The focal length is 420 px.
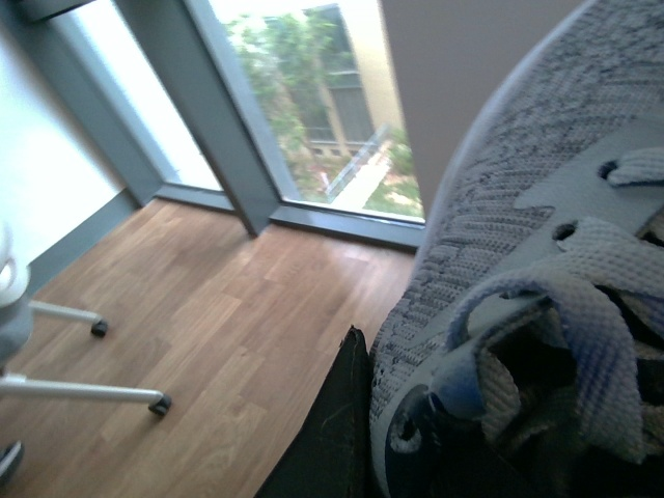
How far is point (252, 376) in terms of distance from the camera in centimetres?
108.7

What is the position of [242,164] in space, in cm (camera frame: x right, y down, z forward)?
(-31.0, -30.8, 142.1)

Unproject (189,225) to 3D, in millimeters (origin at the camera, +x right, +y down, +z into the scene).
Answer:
(-623, -124, 1797)

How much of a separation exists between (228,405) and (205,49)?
3.297 ft

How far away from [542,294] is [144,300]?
5.186 ft

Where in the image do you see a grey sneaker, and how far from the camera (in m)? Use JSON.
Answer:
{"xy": [520, 206], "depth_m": 0.087}

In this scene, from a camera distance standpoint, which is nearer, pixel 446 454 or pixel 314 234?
pixel 446 454

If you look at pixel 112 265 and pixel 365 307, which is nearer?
pixel 365 307

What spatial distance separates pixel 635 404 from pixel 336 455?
0.046 meters

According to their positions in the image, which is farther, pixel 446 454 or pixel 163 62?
pixel 163 62

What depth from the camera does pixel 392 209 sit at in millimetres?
1289

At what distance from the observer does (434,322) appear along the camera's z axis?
0.257 feet

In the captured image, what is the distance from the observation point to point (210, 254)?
5.182 feet

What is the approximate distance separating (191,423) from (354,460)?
110.3cm

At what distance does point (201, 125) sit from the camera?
127.3 centimetres

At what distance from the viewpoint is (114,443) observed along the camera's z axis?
1.052m

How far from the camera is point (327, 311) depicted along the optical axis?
1186 mm

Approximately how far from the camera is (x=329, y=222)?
1.438 m
